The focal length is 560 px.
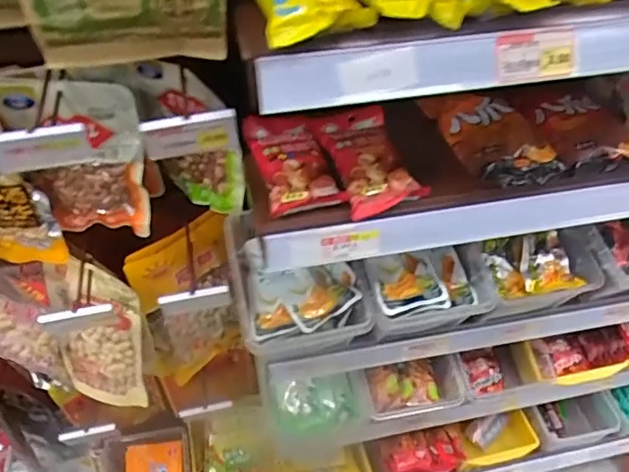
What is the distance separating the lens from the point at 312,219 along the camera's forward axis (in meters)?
0.58

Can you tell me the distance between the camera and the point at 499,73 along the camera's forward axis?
479 millimetres

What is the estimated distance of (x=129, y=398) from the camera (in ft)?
2.72

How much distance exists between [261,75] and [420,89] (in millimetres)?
132

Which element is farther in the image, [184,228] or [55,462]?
[55,462]

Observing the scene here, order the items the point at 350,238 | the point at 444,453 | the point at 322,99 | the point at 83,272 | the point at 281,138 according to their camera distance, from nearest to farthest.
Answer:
the point at 322,99, the point at 350,238, the point at 281,138, the point at 83,272, the point at 444,453

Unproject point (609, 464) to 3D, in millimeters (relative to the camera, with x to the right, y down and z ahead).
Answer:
(713, 554, 1362)

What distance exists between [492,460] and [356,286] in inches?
26.17

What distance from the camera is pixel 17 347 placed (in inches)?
32.04

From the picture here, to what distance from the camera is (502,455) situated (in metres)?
1.16

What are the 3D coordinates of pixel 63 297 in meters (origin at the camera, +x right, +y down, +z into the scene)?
(-0.361, 0.088, 0.791)

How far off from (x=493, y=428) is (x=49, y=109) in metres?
1.05

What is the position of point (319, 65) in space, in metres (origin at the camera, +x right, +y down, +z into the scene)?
(0.004, -0.134, 0.438)

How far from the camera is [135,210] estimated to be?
696 millimetres

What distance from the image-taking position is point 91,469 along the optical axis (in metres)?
1.10

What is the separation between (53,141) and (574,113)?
57.1cm

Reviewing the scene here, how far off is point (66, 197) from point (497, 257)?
0.57 metres

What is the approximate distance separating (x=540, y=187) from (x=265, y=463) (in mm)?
846

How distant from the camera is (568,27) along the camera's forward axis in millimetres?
473

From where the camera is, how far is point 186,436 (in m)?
1.15

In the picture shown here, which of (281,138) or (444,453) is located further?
(444,453)

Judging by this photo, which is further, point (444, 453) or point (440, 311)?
point (444, 453)

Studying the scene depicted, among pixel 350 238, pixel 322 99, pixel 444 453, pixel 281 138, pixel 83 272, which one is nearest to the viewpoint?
pixel 322 99
